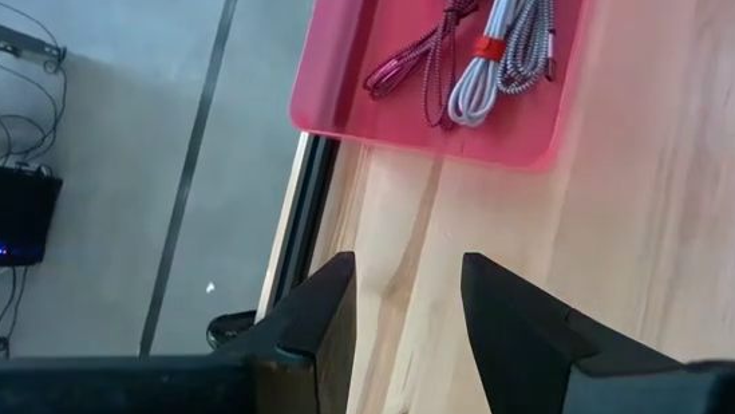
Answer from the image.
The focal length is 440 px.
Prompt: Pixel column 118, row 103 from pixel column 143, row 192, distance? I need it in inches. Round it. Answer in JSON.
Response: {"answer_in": 20}

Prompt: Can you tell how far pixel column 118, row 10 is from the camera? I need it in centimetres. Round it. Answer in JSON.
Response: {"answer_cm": 214}

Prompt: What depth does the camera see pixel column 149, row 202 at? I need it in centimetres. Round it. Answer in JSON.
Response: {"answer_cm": 187}

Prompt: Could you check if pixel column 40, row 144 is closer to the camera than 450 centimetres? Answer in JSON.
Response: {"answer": true}

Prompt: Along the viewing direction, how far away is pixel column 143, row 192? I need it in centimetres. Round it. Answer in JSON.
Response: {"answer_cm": 190}

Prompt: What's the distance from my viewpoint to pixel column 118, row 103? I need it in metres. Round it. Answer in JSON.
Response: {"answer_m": 2.06}

